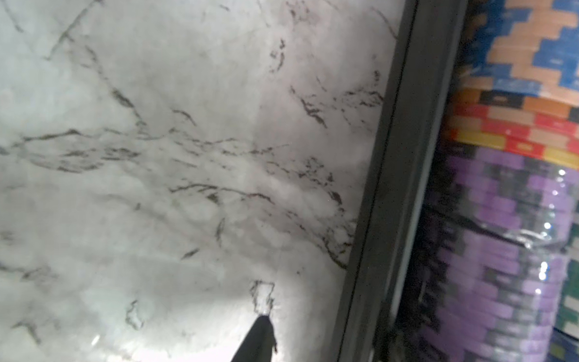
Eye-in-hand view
From this vantage point, how far off is point (295, 49)? Report lengths in centimetres.
=> 9.7 cm
Where along the depth axis is point (79, 163), counting from the camera? Report lengths in centimetres.
=> 9.3 cm
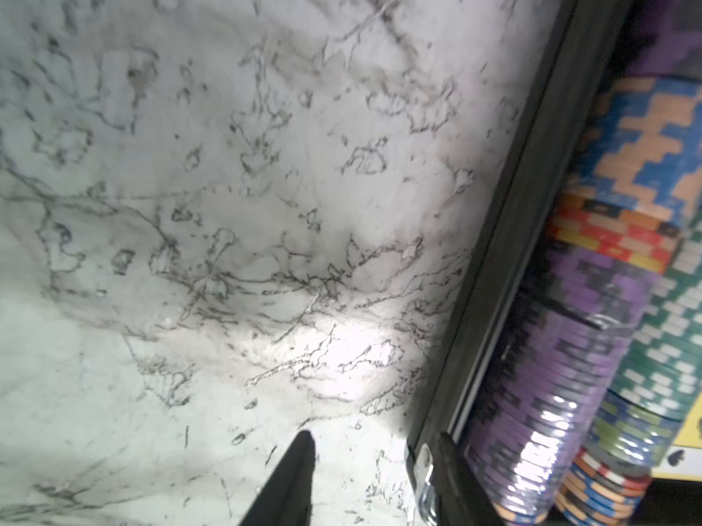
From this vantage point, how far off is point (258, 197)? Report lengths in centimetres.
=> 11.1 cm
Where along the depth axis is point (668, 22), counting from the camera? Report lengths in centimetres.
=> 7.9 cm
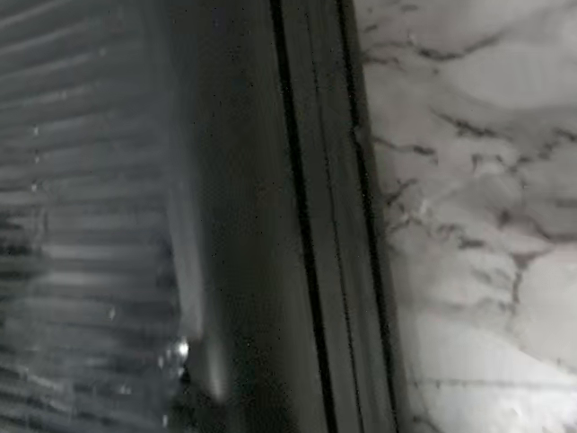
From this vantage point, how far off is point (526, 97)? Report lengths in centimetres.
=> 13.2 cm
Where along the depth axis is point (8, 66), counting from the camera? Report lengths in centimetres.
=> 10.9 cm
